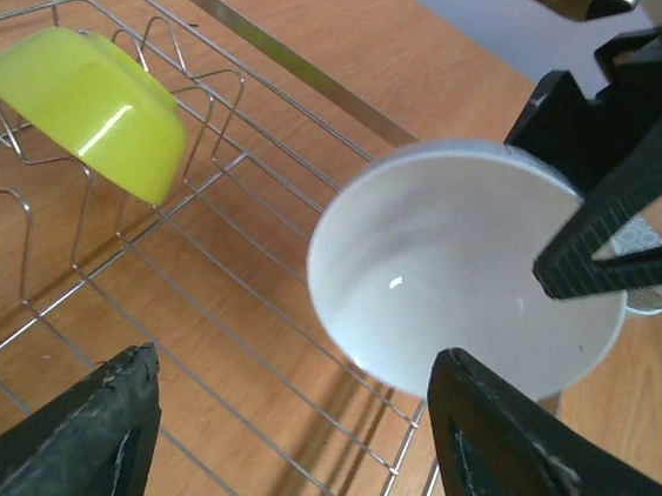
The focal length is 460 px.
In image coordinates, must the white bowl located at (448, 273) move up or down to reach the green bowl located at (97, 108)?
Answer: up
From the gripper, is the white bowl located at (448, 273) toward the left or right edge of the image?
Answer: right
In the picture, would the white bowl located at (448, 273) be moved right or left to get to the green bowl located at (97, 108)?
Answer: left
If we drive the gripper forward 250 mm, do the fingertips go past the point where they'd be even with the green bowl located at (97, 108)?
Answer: Yes.
